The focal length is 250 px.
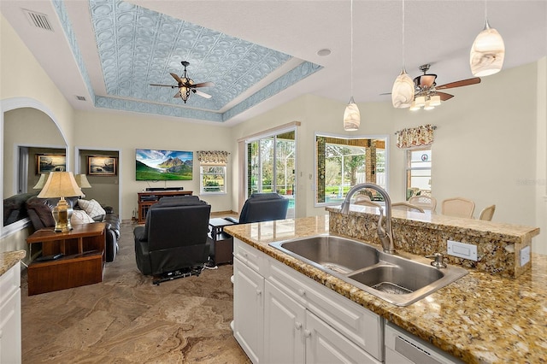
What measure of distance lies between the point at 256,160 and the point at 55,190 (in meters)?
4.65

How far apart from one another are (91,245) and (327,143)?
438 centimetres

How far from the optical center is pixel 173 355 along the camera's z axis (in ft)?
5.86

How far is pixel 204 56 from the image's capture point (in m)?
4.56

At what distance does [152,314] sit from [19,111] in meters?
2.76

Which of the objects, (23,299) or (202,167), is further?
(202,167)

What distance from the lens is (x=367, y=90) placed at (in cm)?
480

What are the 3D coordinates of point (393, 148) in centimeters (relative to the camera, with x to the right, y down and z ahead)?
(272, -76, 557)

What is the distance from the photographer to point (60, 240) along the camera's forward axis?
9.84 feet

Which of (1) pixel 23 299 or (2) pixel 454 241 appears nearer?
(2) pixel 454 241

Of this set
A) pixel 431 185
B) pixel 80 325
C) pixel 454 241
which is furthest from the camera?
pixel 431 185

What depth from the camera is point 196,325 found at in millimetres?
2117

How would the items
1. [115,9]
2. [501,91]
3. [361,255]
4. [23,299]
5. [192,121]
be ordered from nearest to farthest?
[361,255], [23,299], [115,9], [501,91], [192,121]

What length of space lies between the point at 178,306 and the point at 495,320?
2.46m

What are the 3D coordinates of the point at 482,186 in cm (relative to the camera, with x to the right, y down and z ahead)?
(352, 8, 415)

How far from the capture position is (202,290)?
274 centimetres

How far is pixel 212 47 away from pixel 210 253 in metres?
3.44

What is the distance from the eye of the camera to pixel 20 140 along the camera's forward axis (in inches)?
112

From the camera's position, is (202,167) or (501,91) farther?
(202,167)

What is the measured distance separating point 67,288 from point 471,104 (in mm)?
6456

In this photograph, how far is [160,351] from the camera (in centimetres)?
182

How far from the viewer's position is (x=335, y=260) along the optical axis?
170 cm

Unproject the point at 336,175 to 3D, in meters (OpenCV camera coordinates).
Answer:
(1.40, -0.14, 5.47)
